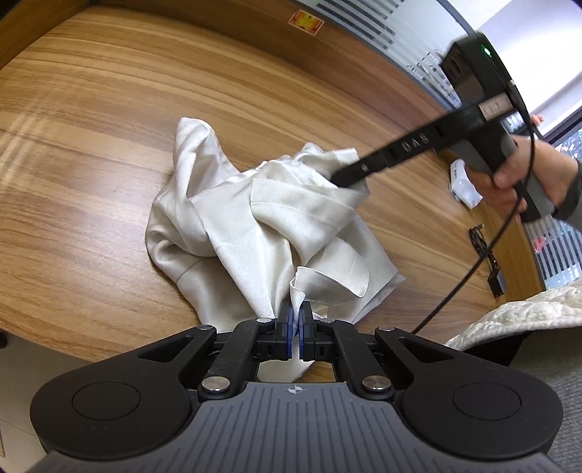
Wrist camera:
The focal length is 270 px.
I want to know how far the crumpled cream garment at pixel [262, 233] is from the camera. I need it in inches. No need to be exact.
Approximately 6 in.
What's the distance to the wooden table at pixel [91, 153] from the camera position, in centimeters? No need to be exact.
Roughly 18 cm from the viewpoint.
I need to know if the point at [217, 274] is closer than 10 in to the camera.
yes
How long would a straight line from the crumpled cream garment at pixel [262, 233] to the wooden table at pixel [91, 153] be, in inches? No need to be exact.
Roughly 7 in in a straight line.
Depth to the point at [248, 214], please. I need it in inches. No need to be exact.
It's roughly 6 in from the lens.
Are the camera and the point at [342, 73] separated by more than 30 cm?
yes
